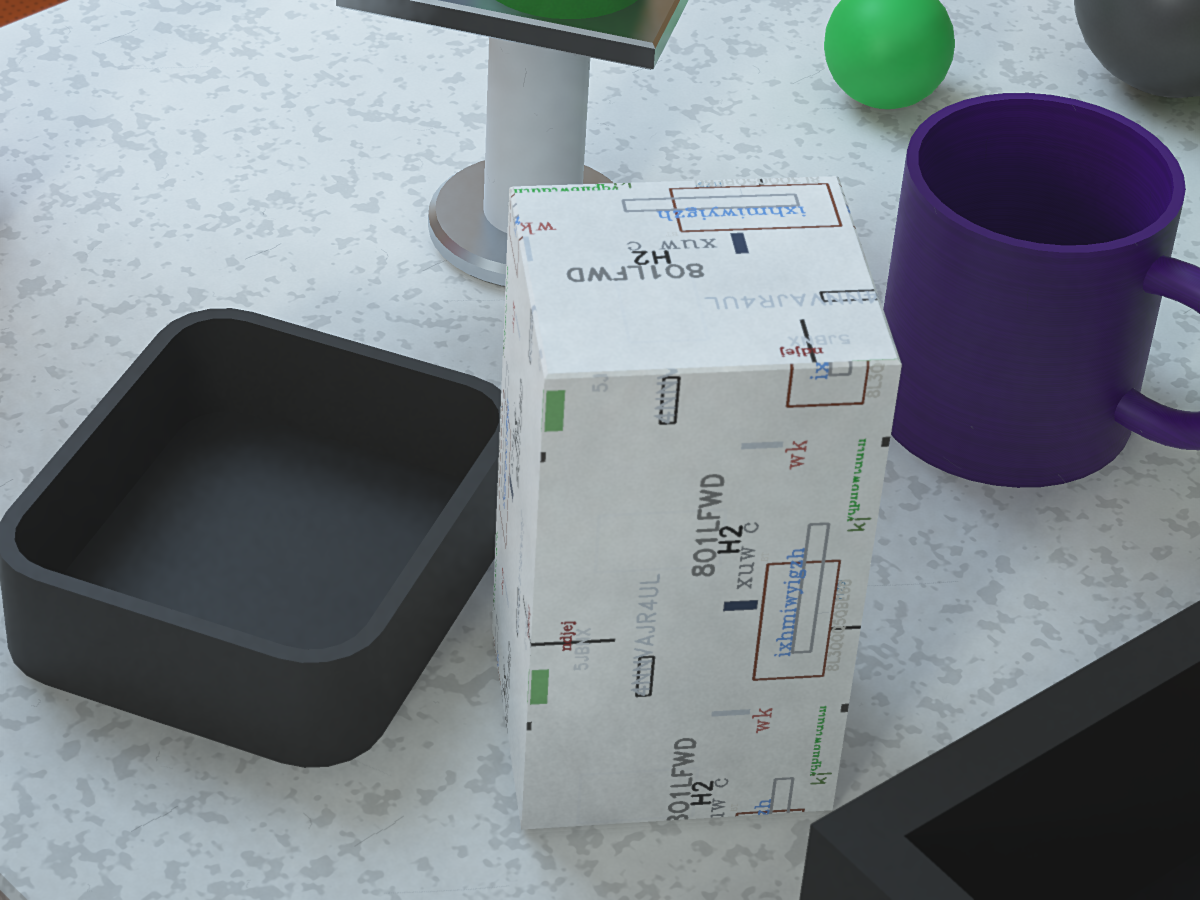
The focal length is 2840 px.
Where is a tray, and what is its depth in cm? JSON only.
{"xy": [256, 536], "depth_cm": 70.9}
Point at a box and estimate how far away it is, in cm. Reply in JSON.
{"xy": [685, 495], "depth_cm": 58.2}
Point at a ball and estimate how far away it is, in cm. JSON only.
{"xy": [889, 50], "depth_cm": 84.9}
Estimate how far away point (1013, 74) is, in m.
0.90
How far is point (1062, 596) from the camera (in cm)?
71.2
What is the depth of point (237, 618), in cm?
68.6
